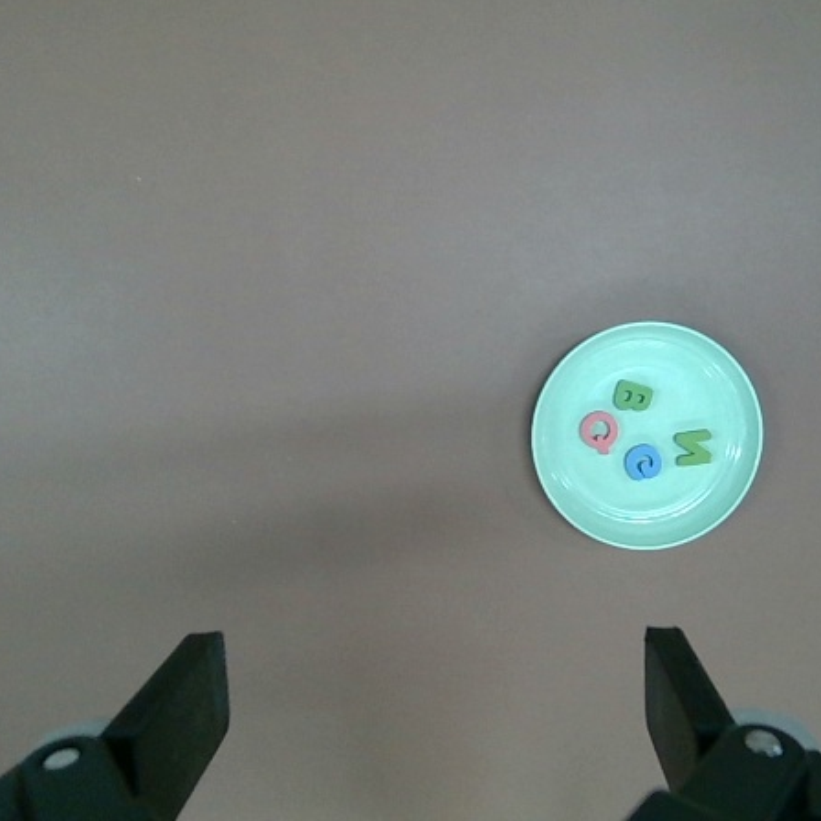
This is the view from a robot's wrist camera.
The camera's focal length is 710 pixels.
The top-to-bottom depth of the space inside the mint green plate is 0.7 in.
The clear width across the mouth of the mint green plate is 7.3 in.
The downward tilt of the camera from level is 80 deg.
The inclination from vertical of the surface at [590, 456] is 89 deg.
